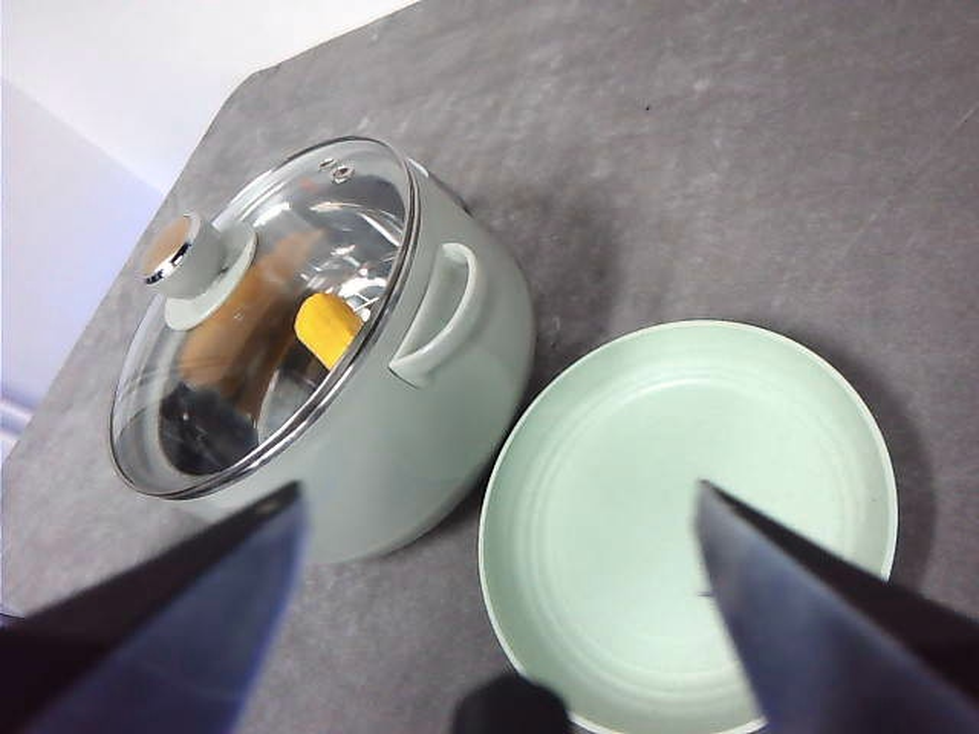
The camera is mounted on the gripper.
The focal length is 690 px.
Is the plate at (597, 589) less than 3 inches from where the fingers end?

Yes.

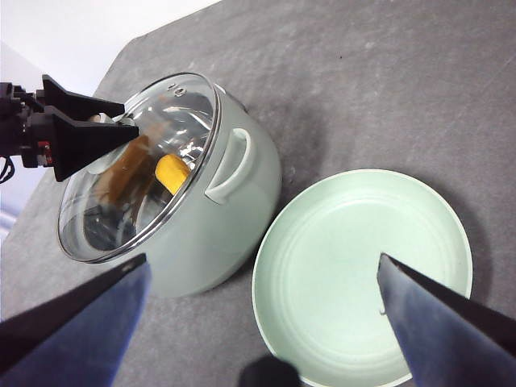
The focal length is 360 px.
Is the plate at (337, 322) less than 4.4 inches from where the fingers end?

Yes.

